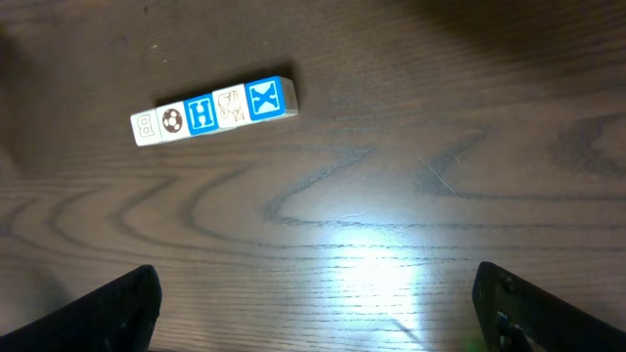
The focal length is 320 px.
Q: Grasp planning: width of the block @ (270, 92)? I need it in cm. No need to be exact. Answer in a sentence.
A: To fit around the block @ (270, 92), the fingers should spread 4 centimetres.
